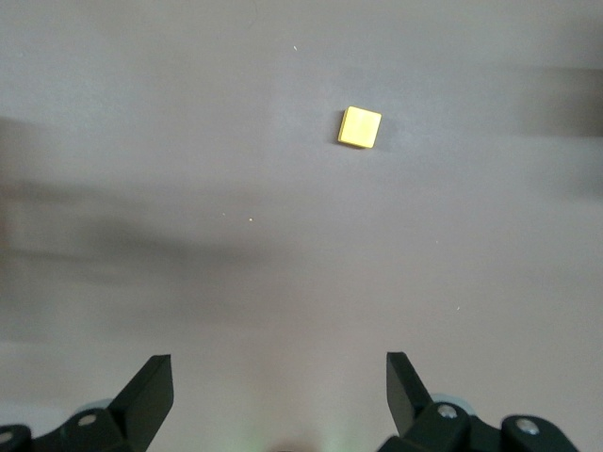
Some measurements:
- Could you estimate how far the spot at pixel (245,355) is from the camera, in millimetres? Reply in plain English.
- Looking through the camera, the spot at pixel (245,355) is about 658 mm away.
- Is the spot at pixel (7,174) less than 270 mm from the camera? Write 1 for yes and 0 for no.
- 0
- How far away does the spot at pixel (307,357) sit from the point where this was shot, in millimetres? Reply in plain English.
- In camera coordinates, the spot at pixel (307,357) has a depth of 658 mm.
